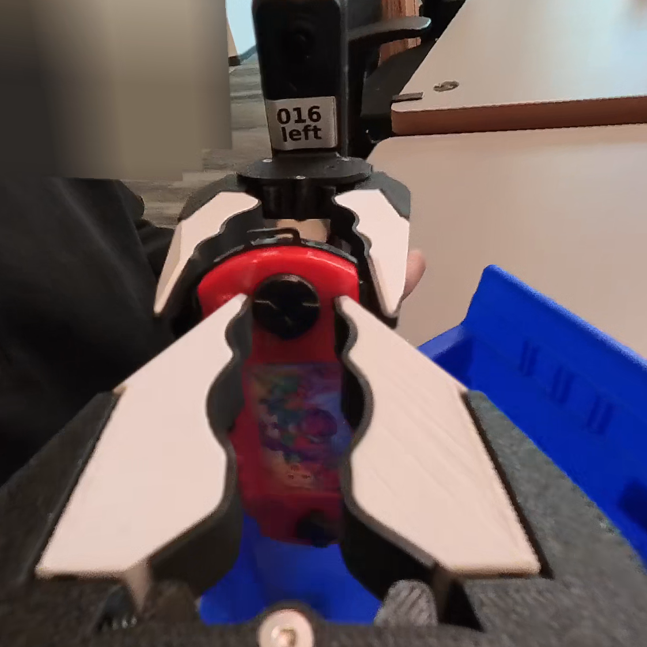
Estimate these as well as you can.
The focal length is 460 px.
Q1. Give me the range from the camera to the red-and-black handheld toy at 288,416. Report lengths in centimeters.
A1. 16.8 centimeters

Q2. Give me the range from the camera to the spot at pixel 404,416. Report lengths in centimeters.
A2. 8.9 centimeters

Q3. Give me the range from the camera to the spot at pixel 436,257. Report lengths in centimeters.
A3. 44.6 centimeters

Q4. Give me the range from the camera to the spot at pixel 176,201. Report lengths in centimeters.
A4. 233.8 centimeters

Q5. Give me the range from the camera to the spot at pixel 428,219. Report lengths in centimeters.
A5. 49.5 centimeters

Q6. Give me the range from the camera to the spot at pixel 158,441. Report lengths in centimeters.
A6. 8.1 centimeters

